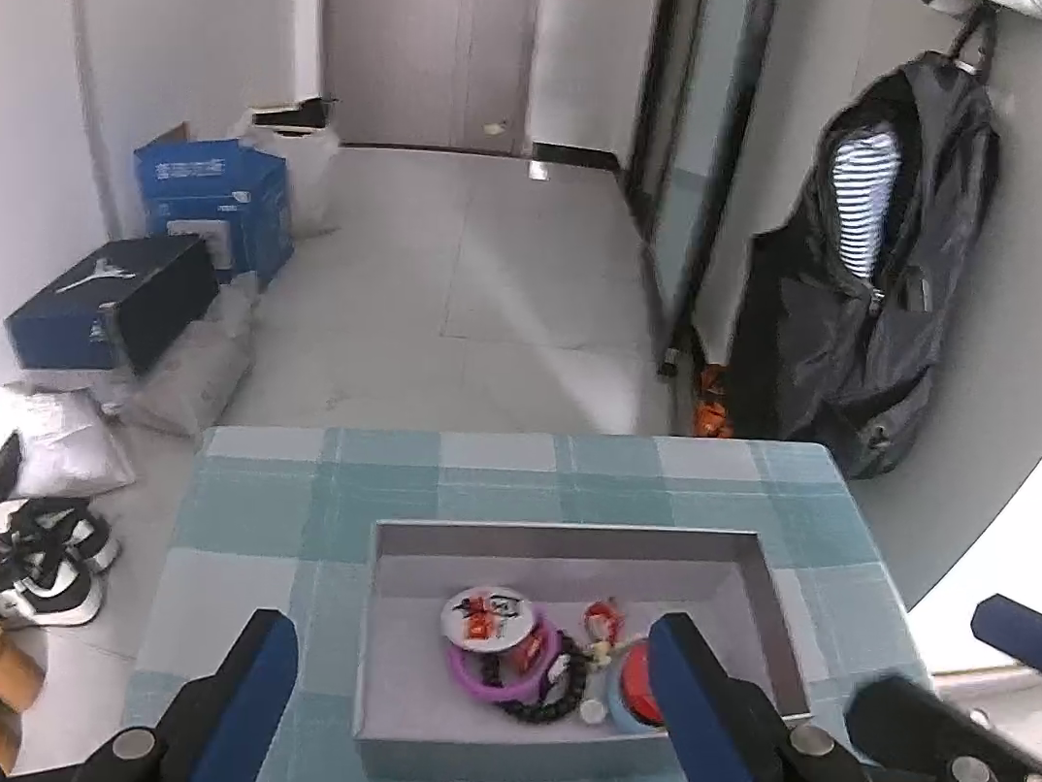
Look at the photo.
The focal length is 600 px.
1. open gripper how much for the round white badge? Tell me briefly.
Best guess: 4.2 cm.
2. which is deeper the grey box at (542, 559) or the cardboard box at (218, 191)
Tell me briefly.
That would be the cardboard box.
